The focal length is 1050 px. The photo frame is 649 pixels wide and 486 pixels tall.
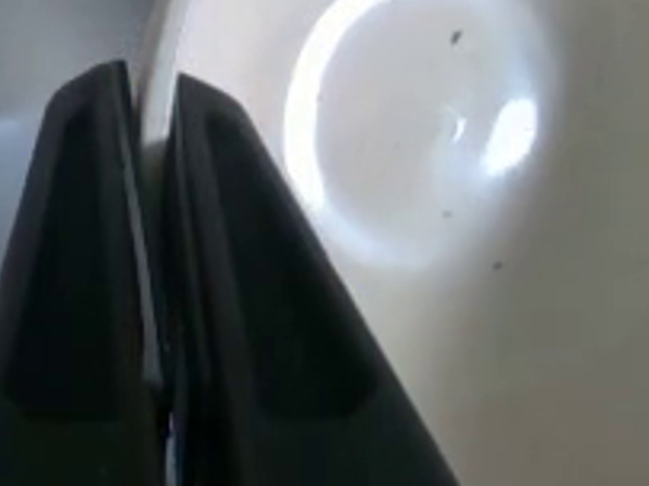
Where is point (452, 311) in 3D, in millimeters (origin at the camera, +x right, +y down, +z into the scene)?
(19, 11, 177)

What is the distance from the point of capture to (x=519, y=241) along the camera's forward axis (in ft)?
0.591

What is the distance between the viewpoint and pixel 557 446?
17.2cm

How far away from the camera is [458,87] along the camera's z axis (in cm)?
17.4

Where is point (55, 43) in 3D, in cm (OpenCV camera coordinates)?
(-22.0, -16.5, 83.0)

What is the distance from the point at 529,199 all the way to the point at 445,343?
27 mm

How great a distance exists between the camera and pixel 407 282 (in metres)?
0.174

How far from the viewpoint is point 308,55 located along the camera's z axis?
161 mm

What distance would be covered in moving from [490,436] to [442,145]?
46 millimetres

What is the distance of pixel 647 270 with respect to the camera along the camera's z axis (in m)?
0.181

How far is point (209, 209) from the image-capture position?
94mm

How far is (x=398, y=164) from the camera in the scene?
0.172m

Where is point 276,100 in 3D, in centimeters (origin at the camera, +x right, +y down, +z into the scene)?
(-0.8, -2.2, 15.9)

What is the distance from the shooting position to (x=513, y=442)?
17.2 centimetres
